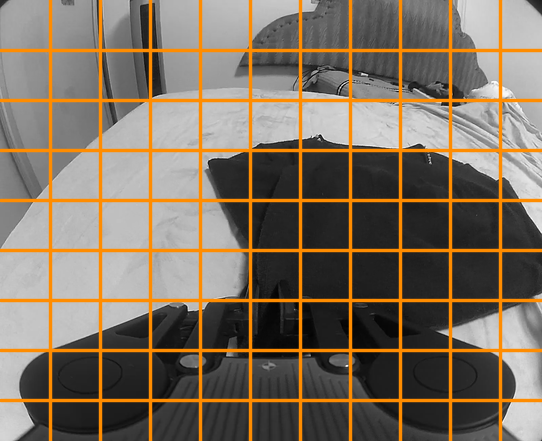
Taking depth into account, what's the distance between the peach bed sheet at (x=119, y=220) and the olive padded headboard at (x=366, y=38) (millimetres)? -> Around 1558 mm.
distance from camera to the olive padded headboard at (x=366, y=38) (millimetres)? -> Estimated at 1090 mm.
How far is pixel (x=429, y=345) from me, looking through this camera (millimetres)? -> Pixel (x=429, y=345) sits about 59 mm away.
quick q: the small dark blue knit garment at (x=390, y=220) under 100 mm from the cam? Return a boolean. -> false
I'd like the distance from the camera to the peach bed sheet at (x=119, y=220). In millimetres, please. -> 222 mm, roughly.
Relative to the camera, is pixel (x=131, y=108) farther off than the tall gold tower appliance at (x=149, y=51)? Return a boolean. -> true
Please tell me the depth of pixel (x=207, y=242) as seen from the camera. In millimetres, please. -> Roughly 210 mm from the viewpoint.
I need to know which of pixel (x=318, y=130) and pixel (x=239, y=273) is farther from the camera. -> Pixel (x=318, y=130), by depth.
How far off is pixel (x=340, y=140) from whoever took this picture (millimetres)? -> Roughly 377 mm.
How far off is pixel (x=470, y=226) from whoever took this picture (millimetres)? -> 206 mm from the camera.
